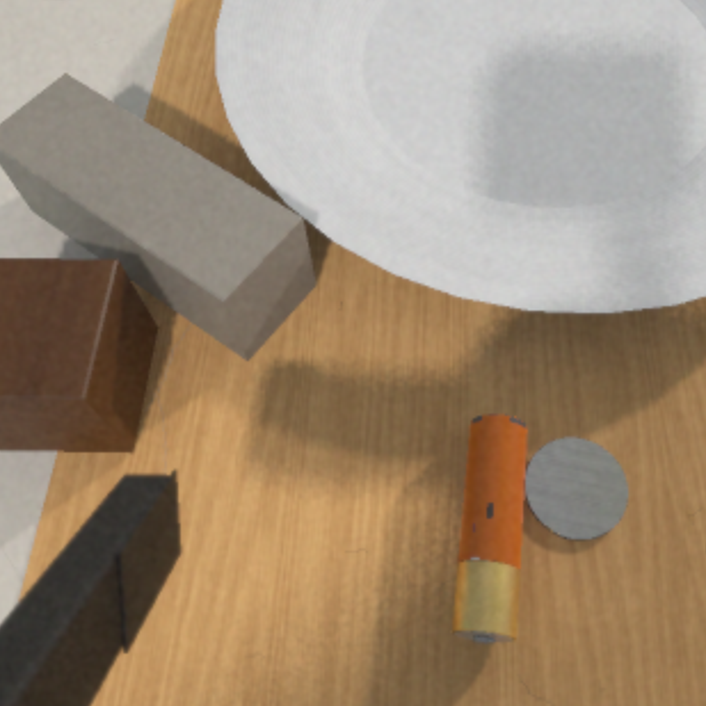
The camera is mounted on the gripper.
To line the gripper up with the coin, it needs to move 3.6cm right.
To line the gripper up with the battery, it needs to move 1.3cm right.
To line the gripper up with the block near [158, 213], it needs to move 6.8cm left.
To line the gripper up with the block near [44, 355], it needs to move 8.7cm left.
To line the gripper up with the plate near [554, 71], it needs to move 4.3cm right.
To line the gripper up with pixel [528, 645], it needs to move 2.1cm right.
